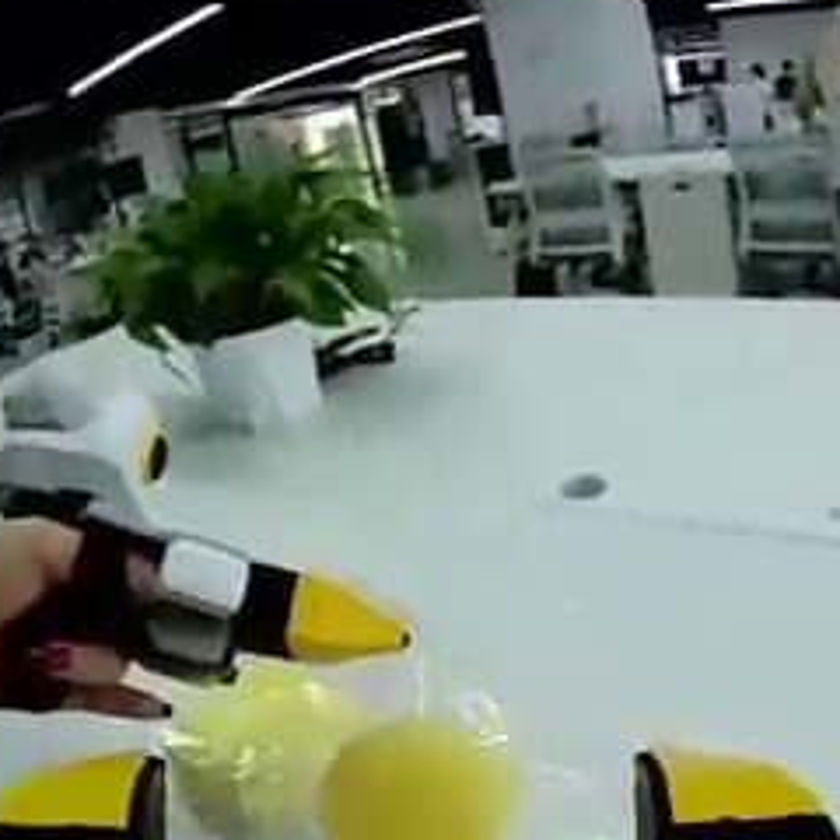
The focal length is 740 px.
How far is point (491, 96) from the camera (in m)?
5.536
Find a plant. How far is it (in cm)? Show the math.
Position in the image: (250, 250)
Edges: (232, 177), (256, 326)
Span in pixels = √((256 − 232)² + (326 − 177)²) = 151 px
Real span ≈ 17.5 cm
Depth = focal length × real span / span in pixels = 740 × 17.5 / 151 = 85.8 cm
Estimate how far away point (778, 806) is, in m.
0.077
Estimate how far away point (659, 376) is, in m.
0.801
